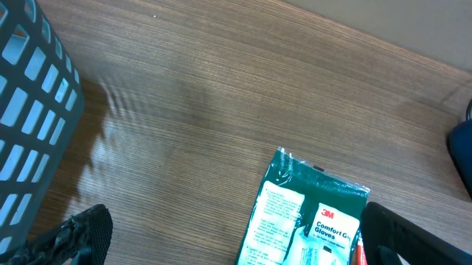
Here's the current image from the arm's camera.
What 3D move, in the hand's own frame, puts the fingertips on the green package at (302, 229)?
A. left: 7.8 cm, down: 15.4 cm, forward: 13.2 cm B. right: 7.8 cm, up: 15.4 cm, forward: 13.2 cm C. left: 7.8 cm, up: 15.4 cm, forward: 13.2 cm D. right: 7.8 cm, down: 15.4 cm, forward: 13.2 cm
D
